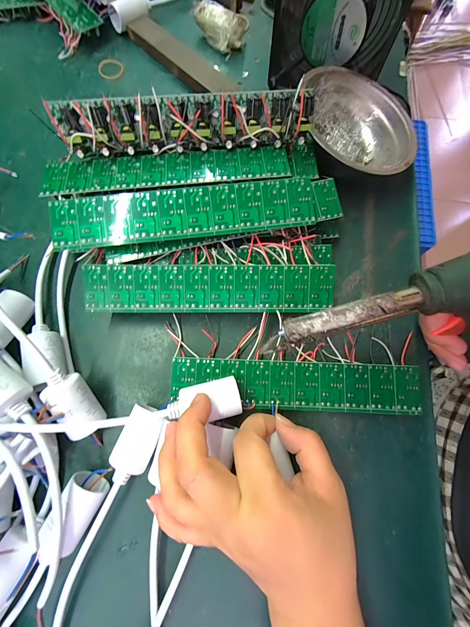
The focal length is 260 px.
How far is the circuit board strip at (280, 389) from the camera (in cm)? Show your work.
Edges: (170, 380), (421, 389)
Physical span ≈ 21.3 cm
Span in pixels = √((421 − 170)² + (389 − 380)²) = 251 px
Depth = focal length × physical span ÷ span in pixels = 260 × 21.3 ÷ 251 = 22.1 cm
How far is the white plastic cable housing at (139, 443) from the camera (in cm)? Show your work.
Edges: (149, 407), (114, 481)
Physical span ≈ 6.3 cm
Span in pixels = √((149 − 114)² + (481 − 407)²) = 82 px
Depth = focal length × physical span ÷ span in pixels = 260 × 6.3 ÷ 82 = 20.0 cm
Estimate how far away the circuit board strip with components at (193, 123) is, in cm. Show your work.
Edges: (54, 128), (313, 112)
Physical span ≈ 20.8 cm
Span in pixels = √((313 − 54)² + (128 − 112)²) = 259 px
Depth = focal length × physical span ÷ span in pixels = 260 × 20.8 ÷ 259 = 20.9 cm
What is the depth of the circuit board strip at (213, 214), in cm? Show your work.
Edges: (50, 225), (337, 196)
Physical span ≈ 23.7 cm
Span in pixels = √((337 − 50)² + (225 − 196)²) = 288 px
Depth = focal length × physical span ÷ span in pixels = 260 × 23.7 ÷ 288 = 21.4 cm
